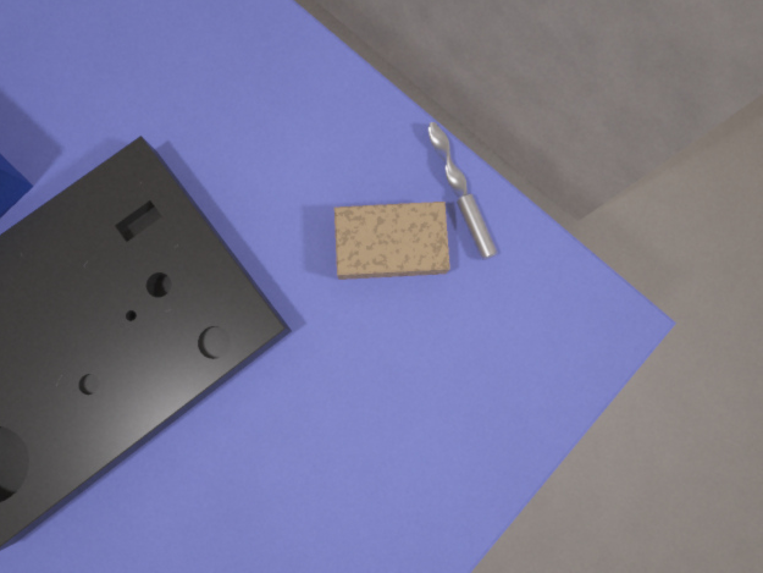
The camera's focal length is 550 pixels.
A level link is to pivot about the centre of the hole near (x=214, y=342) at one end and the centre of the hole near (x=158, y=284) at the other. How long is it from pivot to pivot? 3.5 centimetres
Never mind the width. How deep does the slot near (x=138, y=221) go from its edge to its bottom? 0.8 centimetres
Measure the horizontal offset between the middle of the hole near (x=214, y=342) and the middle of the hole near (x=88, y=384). 5.5 centimetres
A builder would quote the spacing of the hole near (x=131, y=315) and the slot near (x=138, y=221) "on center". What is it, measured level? 4.2 centimetres
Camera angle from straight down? 8 deg
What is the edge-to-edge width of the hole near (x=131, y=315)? 0.5 centimetres
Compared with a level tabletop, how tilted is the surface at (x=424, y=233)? 0 deg
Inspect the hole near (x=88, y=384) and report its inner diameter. 0.9 centimetres
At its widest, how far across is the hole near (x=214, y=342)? 1.4 centimetres
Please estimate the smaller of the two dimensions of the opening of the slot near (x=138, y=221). 1.0 centimetres
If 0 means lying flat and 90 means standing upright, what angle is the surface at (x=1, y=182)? 90 deg
